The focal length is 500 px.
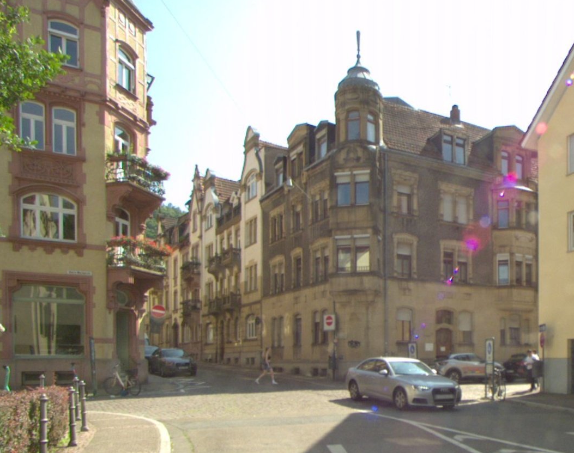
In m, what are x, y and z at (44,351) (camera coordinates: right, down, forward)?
(-9.78, 5.34, 22.78)

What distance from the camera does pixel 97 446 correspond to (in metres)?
8.59

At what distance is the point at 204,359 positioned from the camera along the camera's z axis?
151 feet

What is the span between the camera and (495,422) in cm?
1069

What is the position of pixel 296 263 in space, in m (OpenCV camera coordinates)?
(0.75, 2.25, 31.60)

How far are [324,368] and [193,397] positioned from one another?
9.75 m

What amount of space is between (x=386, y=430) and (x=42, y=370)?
15.4m

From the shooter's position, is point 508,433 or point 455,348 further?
point 455,348

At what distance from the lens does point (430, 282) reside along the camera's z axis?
26340 mm

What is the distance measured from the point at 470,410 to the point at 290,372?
18630 millimetres

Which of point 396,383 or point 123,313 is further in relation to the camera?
point 123,313

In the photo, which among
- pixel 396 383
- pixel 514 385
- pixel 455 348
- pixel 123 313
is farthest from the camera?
pixel 455 348

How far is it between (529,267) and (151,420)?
932 inches

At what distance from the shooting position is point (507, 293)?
27.1 metres

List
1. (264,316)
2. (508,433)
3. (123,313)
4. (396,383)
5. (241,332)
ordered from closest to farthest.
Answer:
(508,433) < (396,383) < (123,313) < (264,316) < (241,332)

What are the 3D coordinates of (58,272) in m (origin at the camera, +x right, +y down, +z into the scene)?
(-8.44, 2.00, 21.67)

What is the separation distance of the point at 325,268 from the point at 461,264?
7.86m

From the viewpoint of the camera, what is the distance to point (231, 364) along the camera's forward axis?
3990 centimetres

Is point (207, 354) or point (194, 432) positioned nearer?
point (194, 432)

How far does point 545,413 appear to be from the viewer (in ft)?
39.7

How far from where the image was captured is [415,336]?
83.3ft

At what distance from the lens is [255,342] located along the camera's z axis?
118ft

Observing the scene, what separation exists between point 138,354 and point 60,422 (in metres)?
16.0
